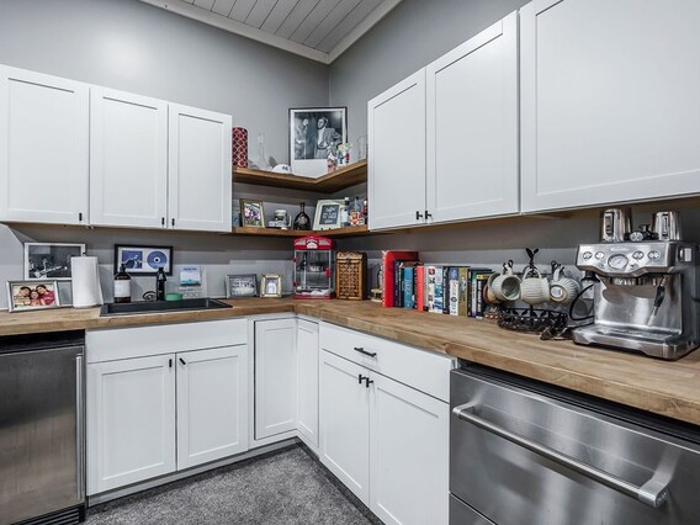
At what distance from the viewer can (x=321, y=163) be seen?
296 cm

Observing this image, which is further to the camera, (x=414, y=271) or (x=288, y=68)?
(x=288, y=68)

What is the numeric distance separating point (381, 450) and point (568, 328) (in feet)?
2.98

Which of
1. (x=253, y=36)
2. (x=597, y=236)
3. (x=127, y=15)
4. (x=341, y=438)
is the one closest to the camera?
(x=597, y=236)

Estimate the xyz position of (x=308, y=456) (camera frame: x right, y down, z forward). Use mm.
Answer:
(-263, 1215, 2243)

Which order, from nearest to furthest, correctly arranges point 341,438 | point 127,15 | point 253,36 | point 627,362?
point 627,362 → point 341,438 → point 127,15 → point 253,36

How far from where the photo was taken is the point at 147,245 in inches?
95.6

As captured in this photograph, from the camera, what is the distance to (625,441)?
0.83m

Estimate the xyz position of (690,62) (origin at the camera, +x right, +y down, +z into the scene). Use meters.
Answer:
(0.95, -0.56, 1.05)

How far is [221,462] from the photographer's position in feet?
6.86

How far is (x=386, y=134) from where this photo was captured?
7.01 feet

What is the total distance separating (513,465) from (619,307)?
2.15ft

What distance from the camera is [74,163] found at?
1943 mm

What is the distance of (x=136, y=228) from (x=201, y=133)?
0.75m

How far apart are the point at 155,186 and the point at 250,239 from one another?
0.84 metres

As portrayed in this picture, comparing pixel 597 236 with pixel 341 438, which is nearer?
pixel 597 236

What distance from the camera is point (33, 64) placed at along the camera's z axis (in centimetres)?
212

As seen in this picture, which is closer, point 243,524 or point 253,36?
point 243,524

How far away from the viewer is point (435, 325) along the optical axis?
5.19 feet

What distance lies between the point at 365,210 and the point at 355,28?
157 cm

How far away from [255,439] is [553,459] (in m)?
1.75

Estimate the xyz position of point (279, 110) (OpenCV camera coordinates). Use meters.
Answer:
(-0.61, -1.30, 3.04)

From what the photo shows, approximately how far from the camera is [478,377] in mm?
1161
